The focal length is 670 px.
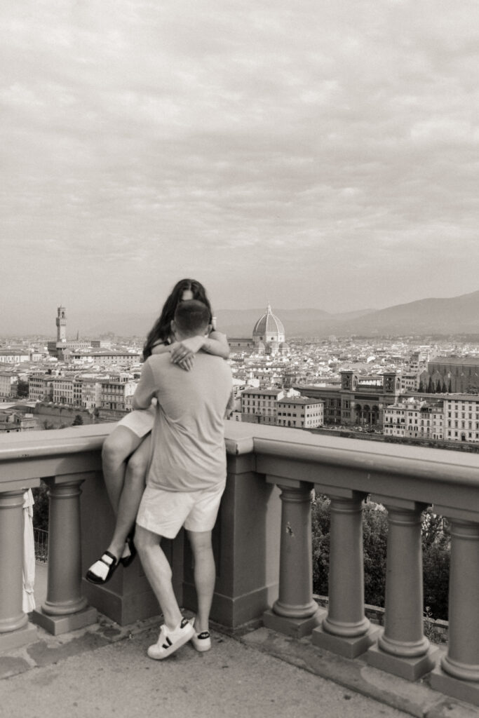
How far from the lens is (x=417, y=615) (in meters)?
1.84

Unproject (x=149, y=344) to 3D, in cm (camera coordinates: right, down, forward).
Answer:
(-29, -5, 216)

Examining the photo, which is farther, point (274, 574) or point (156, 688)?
point (274, 574)

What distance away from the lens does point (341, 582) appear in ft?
6.54

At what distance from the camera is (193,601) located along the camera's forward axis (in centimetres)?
232

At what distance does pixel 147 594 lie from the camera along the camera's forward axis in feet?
7.39

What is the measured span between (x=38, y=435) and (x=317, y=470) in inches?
35.0

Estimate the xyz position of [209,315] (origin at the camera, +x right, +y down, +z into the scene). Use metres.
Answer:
(-0.09, -0.13, 2.05)

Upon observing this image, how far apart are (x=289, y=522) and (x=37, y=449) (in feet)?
2.69

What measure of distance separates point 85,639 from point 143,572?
0.89ft

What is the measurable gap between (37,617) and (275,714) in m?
0.91

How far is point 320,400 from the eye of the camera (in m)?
72.2

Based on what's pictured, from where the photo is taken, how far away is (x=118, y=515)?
2.03 meters

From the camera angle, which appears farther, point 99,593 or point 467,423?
point 467,423

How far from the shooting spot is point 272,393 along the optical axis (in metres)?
69.8

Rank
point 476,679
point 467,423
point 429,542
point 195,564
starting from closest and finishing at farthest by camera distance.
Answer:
point 476,679 → point 195,564 → point 429,542 → point 467,423

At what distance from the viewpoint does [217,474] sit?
2010mm

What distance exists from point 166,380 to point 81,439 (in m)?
0.39

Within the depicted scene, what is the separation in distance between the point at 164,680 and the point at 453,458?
99 cm

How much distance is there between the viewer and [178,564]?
7.72ft

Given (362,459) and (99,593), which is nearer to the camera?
(362,459)

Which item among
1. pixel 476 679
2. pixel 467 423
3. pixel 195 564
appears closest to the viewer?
pixel 476 679

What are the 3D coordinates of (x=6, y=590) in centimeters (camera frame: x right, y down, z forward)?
(-69, 69, 199)
